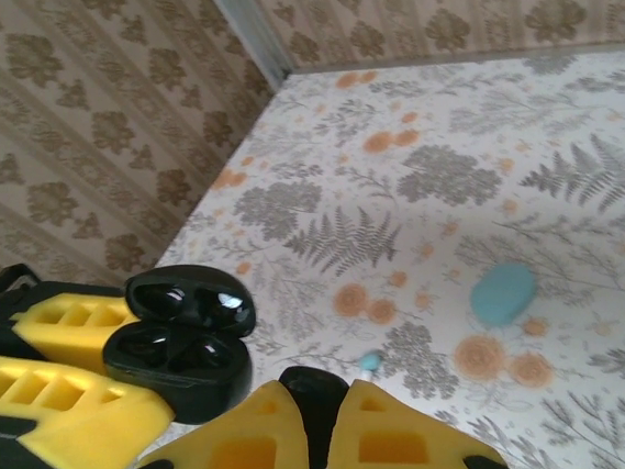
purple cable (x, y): not found
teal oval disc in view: Y
